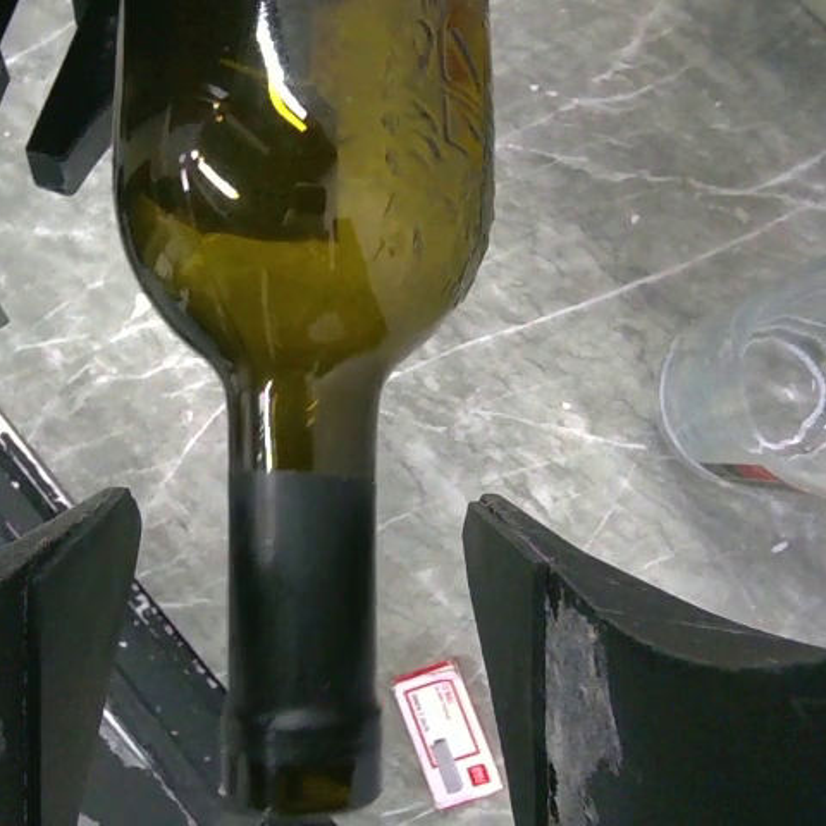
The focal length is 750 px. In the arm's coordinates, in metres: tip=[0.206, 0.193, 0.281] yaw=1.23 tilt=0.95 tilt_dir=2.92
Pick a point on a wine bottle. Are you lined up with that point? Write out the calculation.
Wine bottle: pixel (303, 110)
Spot straight below the gripper: (301, 503)
Gap right in the image ≈ 0.008 m
Gap up in the image ≈ 0.065 m
Image right, in the arm's axes = (cos(yaw), sin(yaw)) = (cos(1.23), sin(1.23)) = (0.334, 0.942)
Image up, in the arm's axes = (-sin(yaw), cos(yaw)) = (-0.942, 0.334)
Move = gap right × image right + gap up × image up = 0.008 × (0.334, 0.942) + 0.065 × (-0.942, 0.334) = (-0.059, 0.029) m
Target = tip + move = (0.206, 0.193) + (-0.059, 0.029) = (0.147, 0.222) m
Length of the move = √((-0.059)² + 0.029²) = 0.066 m
Lined up (within 0.02 m)? 0.066 ≥ 0.02, so no
